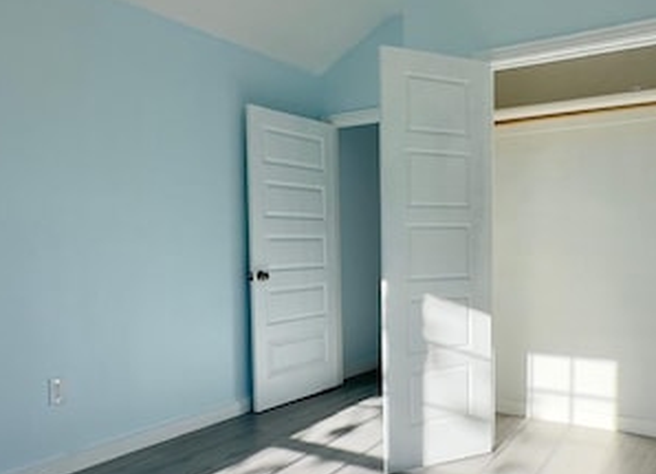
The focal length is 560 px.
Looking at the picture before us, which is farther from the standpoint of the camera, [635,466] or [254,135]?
[254,135]

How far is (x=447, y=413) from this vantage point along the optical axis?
9.92 ft

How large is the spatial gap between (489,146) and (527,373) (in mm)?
1619

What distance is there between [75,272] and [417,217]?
6.18 feet

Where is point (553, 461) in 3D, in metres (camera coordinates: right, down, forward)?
(1.26, 1.24, 2.90)

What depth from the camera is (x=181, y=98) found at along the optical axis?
3842 mm

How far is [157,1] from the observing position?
3.59 m

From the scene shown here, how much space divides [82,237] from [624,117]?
3236 millimetres

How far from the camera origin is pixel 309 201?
15.0ft

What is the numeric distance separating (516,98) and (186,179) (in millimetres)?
2709

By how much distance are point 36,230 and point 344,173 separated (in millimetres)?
2704

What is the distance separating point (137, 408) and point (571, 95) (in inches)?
150

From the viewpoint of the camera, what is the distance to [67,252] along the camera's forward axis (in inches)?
129

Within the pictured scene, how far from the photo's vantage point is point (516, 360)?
3692 mm

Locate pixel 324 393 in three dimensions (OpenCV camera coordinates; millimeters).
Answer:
(21, 1288, 4611)

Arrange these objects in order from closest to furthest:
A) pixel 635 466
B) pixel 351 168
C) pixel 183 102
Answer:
pixel 635 466 → pixel 183 102 → pixel 351 168

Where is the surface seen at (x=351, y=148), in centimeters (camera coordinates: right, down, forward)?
(28, -82, 532)

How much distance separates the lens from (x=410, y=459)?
2.94 m

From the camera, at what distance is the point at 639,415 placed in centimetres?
319

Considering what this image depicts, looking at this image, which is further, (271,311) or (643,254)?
(271,311)

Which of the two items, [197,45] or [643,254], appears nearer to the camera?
[643,254]

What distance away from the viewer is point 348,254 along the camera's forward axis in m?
5.27

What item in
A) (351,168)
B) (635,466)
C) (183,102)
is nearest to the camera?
(635,466)
